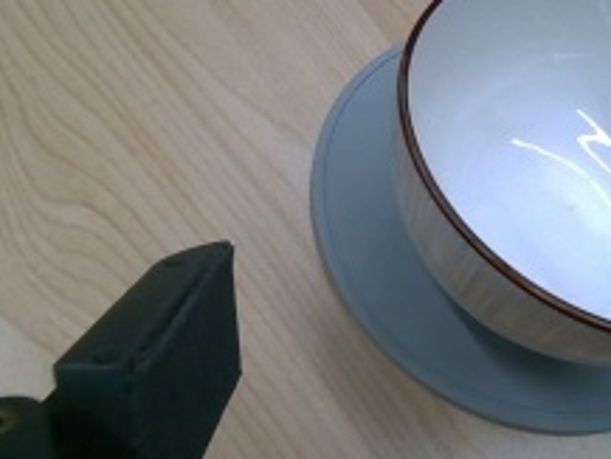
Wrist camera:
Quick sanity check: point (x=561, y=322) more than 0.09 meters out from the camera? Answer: yes
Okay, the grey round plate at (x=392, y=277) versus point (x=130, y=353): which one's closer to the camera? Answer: point (x=130, y=353)
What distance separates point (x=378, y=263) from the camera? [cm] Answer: approx. 19.3 centimeters
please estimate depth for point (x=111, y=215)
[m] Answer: approx. 0.200 meters
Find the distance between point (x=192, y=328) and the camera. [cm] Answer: approx. 8.2 centimeters
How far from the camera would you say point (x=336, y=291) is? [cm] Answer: approx. 19.2 centimeters
